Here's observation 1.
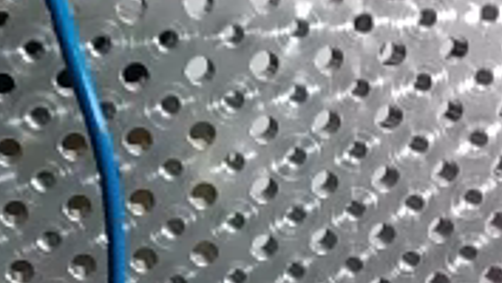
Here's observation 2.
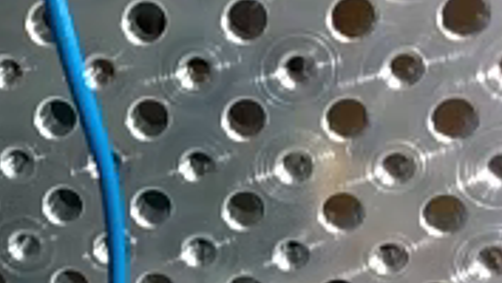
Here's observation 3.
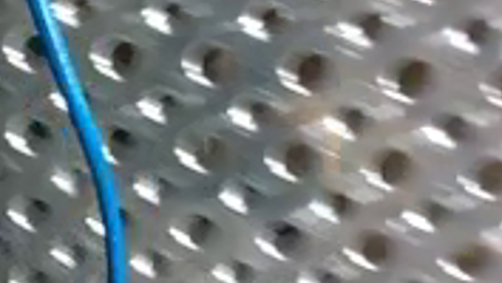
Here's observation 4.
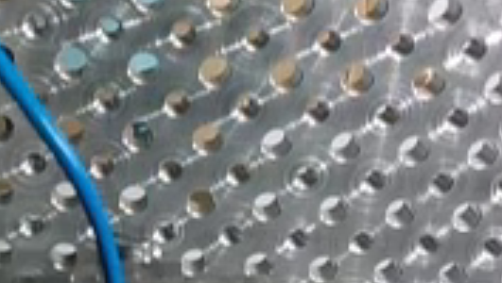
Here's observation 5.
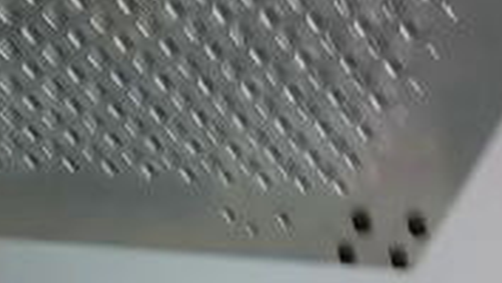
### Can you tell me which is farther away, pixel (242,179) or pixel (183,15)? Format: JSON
{"result": "pixel (242,179)"}

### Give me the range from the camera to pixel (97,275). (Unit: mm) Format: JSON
{"result_mm": 609}

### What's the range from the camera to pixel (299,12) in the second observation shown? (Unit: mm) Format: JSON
{"result_mm": 172}

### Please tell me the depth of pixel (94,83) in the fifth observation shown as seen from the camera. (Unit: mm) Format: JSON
{"result_mm": 390}

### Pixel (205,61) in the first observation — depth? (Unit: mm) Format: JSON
{"result_mm": 267}

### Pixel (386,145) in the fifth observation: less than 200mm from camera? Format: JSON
{"result": false}

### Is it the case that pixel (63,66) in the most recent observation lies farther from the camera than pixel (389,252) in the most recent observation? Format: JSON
{"result": false}

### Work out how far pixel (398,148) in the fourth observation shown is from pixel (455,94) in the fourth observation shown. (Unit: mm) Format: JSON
{"result_mm": 21}

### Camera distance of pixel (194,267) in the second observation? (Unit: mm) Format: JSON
{"result_mm": 188}

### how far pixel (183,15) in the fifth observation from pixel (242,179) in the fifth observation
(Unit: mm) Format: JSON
{"result_mm": 110}

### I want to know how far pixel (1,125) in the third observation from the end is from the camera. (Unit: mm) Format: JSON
{"result_mm": 192}

